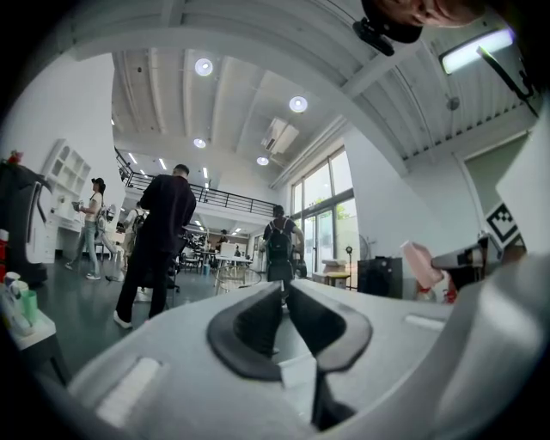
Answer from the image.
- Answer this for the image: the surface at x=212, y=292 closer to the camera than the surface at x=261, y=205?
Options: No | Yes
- Yes
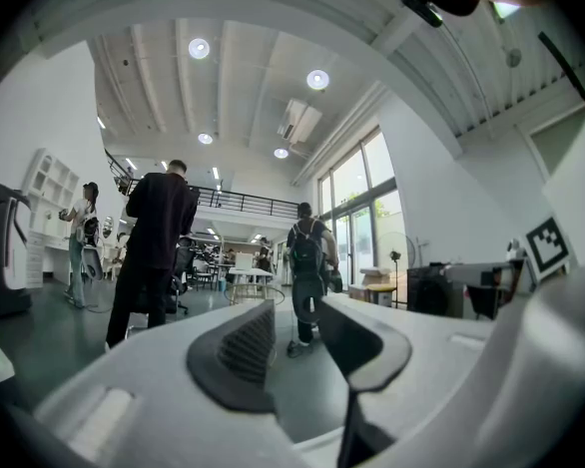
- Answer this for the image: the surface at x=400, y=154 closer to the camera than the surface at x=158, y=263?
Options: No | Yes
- No
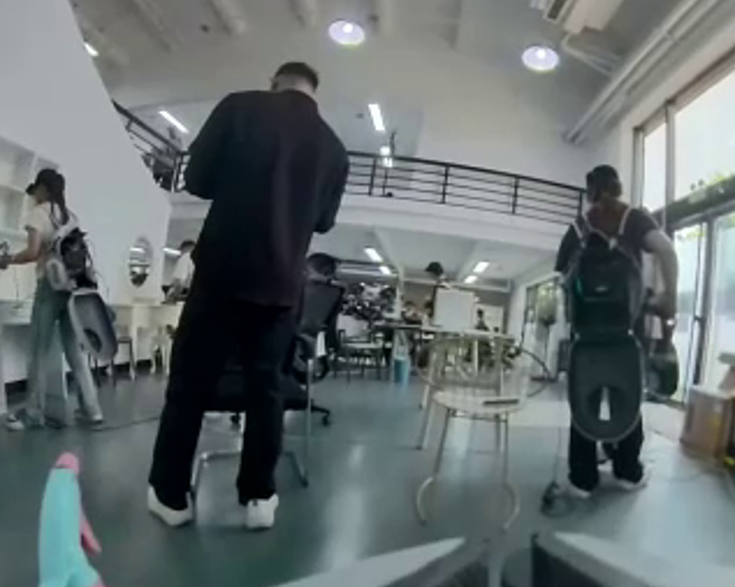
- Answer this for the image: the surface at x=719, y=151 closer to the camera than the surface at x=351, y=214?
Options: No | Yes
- Yes
